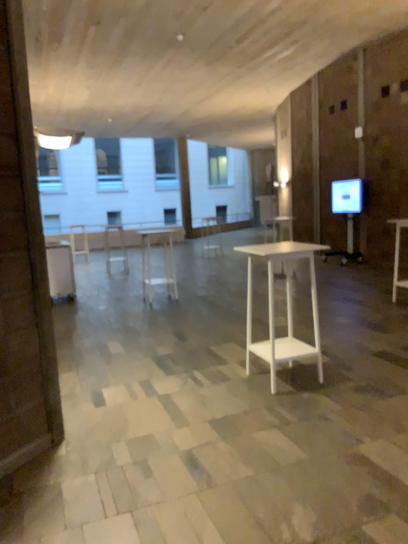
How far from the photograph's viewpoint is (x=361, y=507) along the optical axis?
2293mm

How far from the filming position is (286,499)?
94.7 inches

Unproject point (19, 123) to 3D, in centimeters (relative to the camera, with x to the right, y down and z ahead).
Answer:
(-116, -90, 288)

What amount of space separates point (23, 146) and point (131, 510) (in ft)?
7.30

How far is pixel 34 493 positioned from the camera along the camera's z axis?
2611 mm

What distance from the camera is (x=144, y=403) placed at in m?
3.69

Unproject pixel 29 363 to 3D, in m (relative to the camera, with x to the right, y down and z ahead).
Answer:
(-1.14, 0.64, 3.02)

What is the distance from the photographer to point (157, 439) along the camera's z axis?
10.2 feet

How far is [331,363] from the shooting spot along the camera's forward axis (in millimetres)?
4324

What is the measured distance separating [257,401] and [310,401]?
1.35ft

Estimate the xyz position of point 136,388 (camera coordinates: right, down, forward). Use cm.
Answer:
(-59, 107, 400)

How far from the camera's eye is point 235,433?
10.3ft

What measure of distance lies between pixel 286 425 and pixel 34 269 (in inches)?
79.7

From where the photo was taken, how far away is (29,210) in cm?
290

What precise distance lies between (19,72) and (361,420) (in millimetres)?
3250

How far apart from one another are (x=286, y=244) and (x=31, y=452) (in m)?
2.53

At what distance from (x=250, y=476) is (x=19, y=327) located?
1.69 m

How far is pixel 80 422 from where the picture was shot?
3430mm
